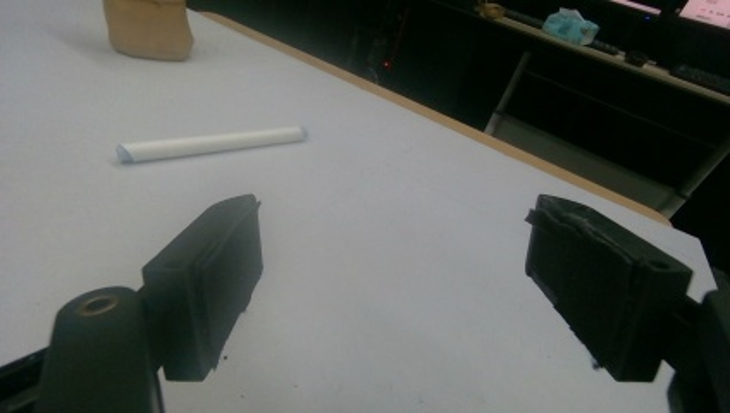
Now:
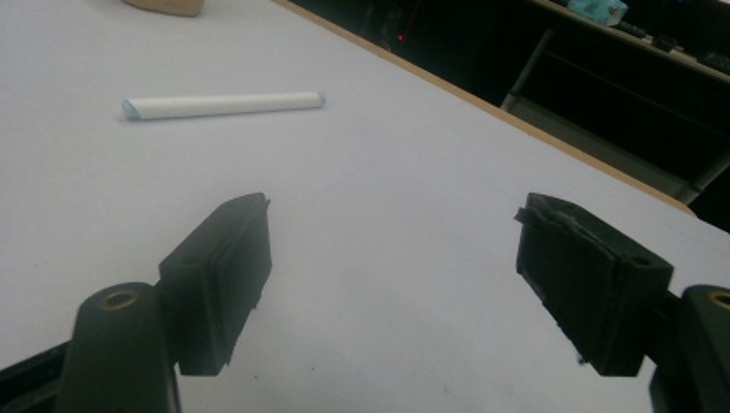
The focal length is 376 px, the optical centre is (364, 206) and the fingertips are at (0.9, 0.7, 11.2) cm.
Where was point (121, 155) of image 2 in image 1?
[115, 197]
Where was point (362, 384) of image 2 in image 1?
[343, 398]
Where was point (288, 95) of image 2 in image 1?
[272, 131]
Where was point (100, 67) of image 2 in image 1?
[95, 115]
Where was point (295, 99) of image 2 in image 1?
[278, 134]
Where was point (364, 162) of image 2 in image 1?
[345, 190]
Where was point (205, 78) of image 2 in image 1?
[194, 119]
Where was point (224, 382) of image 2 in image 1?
[212, 403]
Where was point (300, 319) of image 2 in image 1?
[284, 338]
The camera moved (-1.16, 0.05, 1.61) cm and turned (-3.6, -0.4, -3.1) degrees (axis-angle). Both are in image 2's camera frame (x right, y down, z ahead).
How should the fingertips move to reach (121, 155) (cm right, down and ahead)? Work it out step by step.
Match in image 1: (115, 197)
Lens distortion: small
With the camera's turn undone = (115, 197) rotated by (3.6, 0.4, 3.1) degrees = (119, 160)
Shift in y = 160 - 155 = 5 px, too small to triangulate
Depth ≈ 20.4 cm
Right of the camera = (x - centre x) * depth / focal length = (121 - 364) * 20.4 / 376 = -13.2 cm
Down from the camera = (y - centre y) * depth / focal length = (155 - 206) * 20.4 / 376 = -2.8 cm
From the fingertips = (right, down, depth) - fingertips = (-13.2, -2.8, 20.4) - (0.9, 0.7, 11.2) = (-14.1, -3.5, 9.2) cm
Between the fingers? no
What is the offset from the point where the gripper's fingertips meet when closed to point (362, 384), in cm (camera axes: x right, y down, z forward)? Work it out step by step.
Match in image 1: (343, 398)
Lens distortion: small
With the camera's turn undone = (343, 398) rotated by (3.6, 0.4, 3.1) degrees = (337, 368)
Shift in x = 337 - 362 = -25 px
Pixels from centre = 337 - 364 = -27 px
Depth = (focal length * move right - pixels from centre * move ahead) / shift = (376 * (-1.16) - (-27) * 1.61) / (-25) = (-436.16 - (-43.47)) / (-25) = -392.69 / (-25) = 15.7 cm
Right of the camera = (x - centre x) * depth / focal length = (362 - 364) * 15.7 / 376 = -0.1 cm
Down from the camera = (y - centre y) * depth / focal length = (384 - 206) * 15.7 / 376 = 7.4 cm
From the fingertips = (right, down, depth) - fingertips = (-0.1, 7.4, 15.7) - (0.9, 0.7, 11.2) = (-1.0, 6.7, 4.5) cm
Between the fingers? no
